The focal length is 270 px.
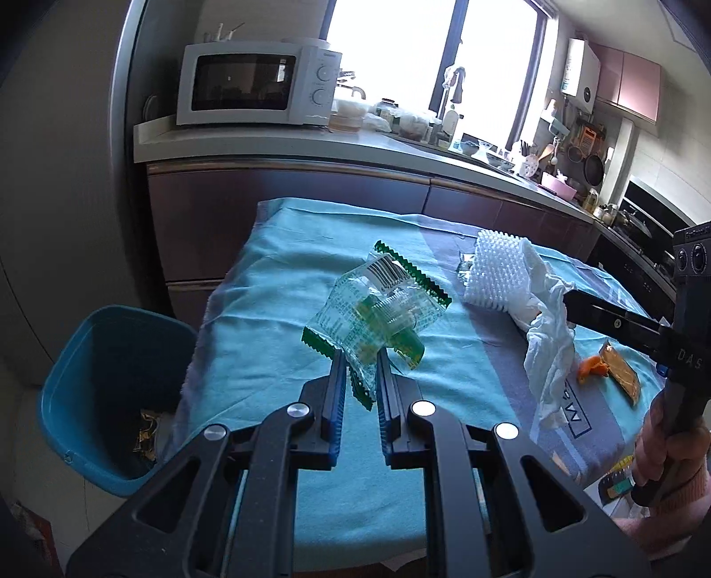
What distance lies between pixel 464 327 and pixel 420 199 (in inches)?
21.61

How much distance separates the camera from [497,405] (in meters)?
0.196

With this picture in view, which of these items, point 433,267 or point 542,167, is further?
point 542,167

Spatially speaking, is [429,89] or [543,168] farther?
[543,168]

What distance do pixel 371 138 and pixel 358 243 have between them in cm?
55.0

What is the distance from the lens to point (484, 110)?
4.261 feet

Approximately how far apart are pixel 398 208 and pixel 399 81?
0.857m

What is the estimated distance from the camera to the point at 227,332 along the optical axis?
20.3 cm

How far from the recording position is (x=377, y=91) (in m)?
1.061

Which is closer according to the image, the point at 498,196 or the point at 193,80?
the point at 193,80

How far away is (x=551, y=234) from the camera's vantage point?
1.101 meters

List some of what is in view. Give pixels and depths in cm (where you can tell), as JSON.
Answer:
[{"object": "gold snack packet", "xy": [620, 374]}, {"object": "microwave", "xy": [258, 85], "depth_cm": 56.1}, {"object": "blue bin", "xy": [111, 391]}, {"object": "teal tablecloth", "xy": [285, 276], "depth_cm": 27.4}]

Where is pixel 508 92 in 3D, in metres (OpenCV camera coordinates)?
(0.975, -1.252, 1.236)

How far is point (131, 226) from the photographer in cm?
45.5

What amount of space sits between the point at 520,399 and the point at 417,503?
5.56 inches

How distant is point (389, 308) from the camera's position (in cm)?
12.6

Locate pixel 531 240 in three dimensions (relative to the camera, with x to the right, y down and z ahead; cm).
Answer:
(78.7, -20.8, 104.9)

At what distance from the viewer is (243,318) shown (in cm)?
21.8
